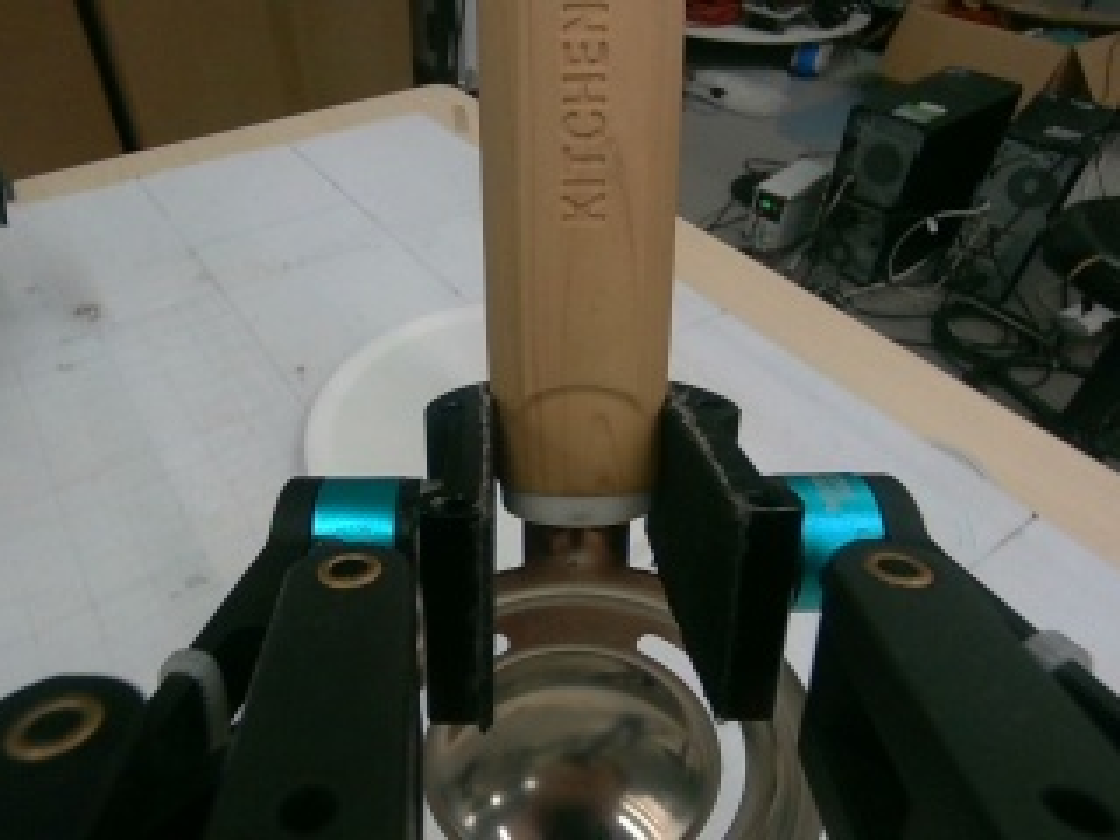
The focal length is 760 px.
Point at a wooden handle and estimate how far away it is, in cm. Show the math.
Position in the image: (582, 57)
Edges: (488, 262), (670, 262)
Span in pixels = 670 - 488 = 182 px
Actual span ≈ 2.3 cm
Depth = focal length × actual span / span in pixels = 760 × 2.3 / 182 = 9.6 cm
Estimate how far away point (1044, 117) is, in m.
1.542
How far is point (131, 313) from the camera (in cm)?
47.8
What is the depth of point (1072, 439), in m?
1.166
